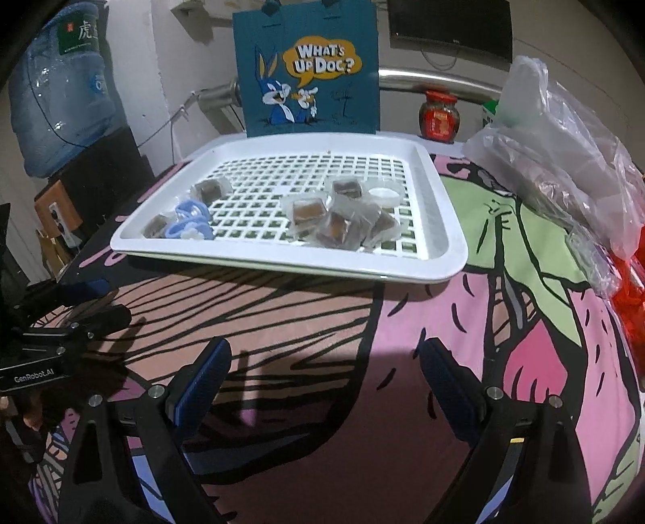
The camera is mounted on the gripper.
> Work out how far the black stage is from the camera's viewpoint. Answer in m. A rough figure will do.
no black stage in view
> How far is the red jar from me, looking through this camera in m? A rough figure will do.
0.37 meters
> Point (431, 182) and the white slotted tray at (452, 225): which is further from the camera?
point (431, 182)
